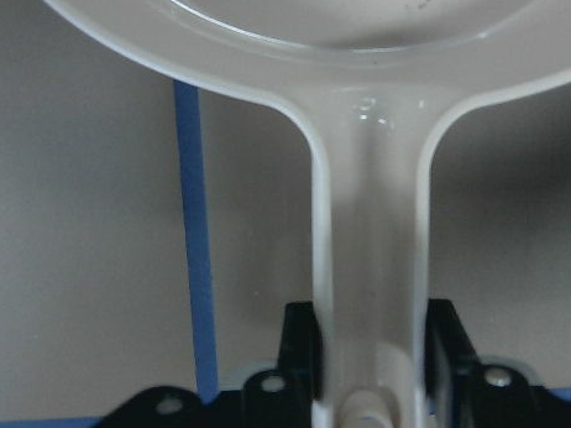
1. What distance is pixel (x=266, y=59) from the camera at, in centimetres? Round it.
18 cm
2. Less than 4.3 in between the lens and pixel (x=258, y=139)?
No
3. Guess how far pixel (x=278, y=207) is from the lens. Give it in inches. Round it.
10 in
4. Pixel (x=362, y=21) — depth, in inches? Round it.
8 in
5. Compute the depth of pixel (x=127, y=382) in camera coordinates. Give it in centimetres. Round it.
27 cm
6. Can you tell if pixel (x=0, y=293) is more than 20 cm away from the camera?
Yes
